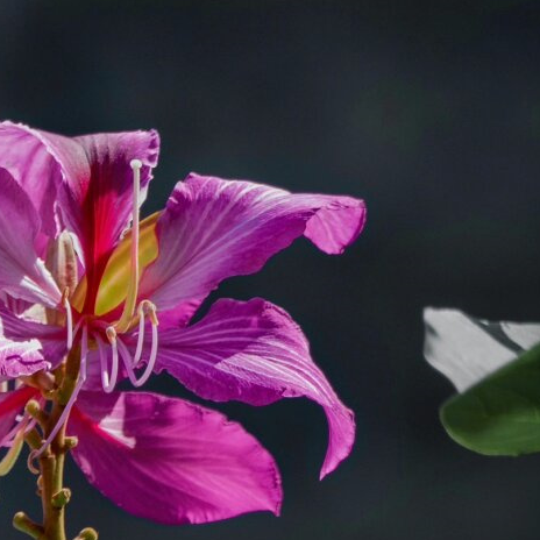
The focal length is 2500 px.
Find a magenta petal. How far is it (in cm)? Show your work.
Position in the image: (236, 234)
Endpoints: (147, 268), (356, 199)
Size in the image = sqrt((356 - 147)**2 + (268 - 199)**2) = 220 px
True size ~ 4.9 cm
Distance from the camera = focal length * true size / size in the image = 2500 * 4.9 / 220 = 55.7 cm
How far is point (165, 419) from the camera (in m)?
0.56
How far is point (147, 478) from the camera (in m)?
0.56
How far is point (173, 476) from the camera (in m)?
0.56
